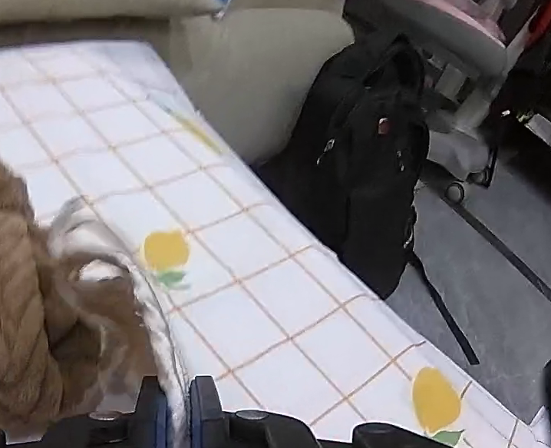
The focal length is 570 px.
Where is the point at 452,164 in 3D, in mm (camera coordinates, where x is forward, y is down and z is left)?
(1450, -156, -467)

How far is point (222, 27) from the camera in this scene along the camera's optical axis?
744 mm

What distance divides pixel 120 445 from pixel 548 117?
2062 mm

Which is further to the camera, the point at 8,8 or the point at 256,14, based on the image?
the point at 256,14

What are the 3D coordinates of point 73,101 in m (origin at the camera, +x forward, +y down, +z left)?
(0.434, -0.100, 0.160)

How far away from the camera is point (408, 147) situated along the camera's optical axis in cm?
92.3

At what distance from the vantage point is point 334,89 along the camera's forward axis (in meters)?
0.833

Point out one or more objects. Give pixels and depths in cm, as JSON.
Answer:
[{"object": "black backpack", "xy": [367, 157], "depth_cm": 83.5}]

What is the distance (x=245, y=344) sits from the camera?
316mm

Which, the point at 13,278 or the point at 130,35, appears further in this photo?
the point at 130,35

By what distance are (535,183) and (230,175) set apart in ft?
5.492

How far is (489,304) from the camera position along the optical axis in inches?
46.64

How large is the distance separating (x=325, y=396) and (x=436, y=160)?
124.8 centimetres

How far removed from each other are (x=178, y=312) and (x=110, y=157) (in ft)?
0.473

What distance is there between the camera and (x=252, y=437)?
10.4cm

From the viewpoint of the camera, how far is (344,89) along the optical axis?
32.71 inches

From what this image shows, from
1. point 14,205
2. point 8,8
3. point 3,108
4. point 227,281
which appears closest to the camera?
point 14,205

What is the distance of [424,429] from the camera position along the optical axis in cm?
31.9
